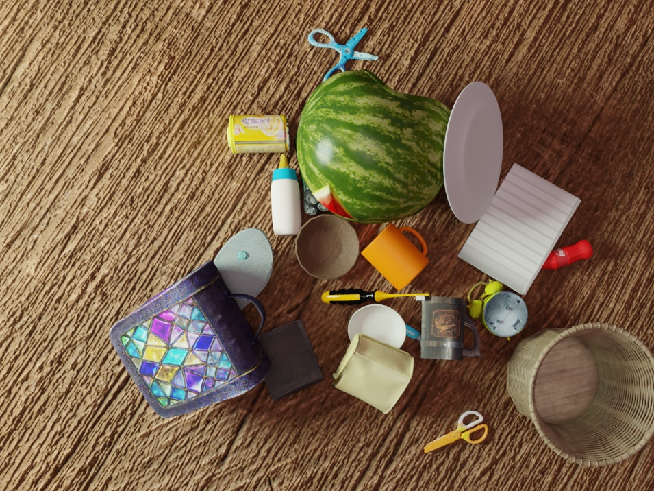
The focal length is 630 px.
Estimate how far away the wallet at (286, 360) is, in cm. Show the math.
Edges: (274, 328), (298, 391)
True size ≈ 11.9 cm
Apparent size = √((298 − 274)² + (391 − 328)²) = 67 px
Distance from the camera = focal length × true size / apparent size = 630 × 11.9 / 67 = 111.9 cm
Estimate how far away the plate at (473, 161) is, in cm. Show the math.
Edges: (472, 82), (472, 223)
True size ≈ 24.3 cm
Apparent size = 223 − 82 = 141 px
Distance from the camera = focal length × true size / apparent size = 630 × 24.3 / 141 = 108.6 cm
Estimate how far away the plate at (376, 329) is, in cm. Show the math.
Edges: (347, 326), (406, 326)
True size ≈ 10.5 cm
Apparent size = 406 − 347 = 59 px
Distance from the camera = focal length × true size / apparent size = 630 × 10.5 / 59 = 112.1 cm
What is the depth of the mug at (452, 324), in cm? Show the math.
Edges: (450, 296), (450, 360)
True size ≈ 11.3 cm
Apparent size = 360 − 296 = 64 px
Distance from the camera = focal length × true size / apparent size = 630 × 11.3 / 64 = 111.2 cm
